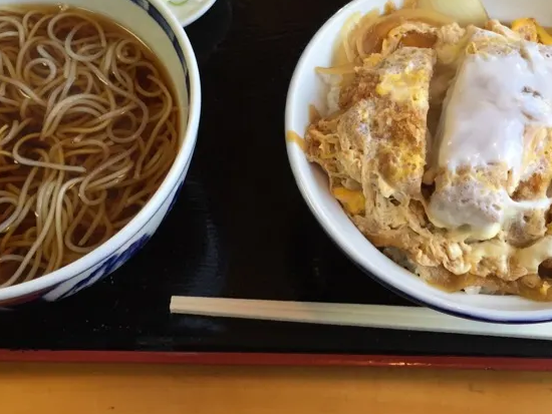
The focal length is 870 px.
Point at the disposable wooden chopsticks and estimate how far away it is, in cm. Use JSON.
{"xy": [423, 320], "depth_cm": 35.6}
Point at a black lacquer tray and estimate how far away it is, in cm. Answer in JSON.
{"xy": [252, 168], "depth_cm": 40.5}
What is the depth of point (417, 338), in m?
0.362
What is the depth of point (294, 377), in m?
0.359
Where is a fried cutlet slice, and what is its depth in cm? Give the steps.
Position in the image: (502, 135)
Endpoints: (474, 238), (526, 41)
Span in the image = √((526 − 474)² + (238 − 41)²) = 204 px
True span ≈ 7.8 cm
Distance = focal length × true span / span in the image = 870 × 7.8 / 204 = 33.3 cm
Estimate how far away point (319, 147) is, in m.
0.352
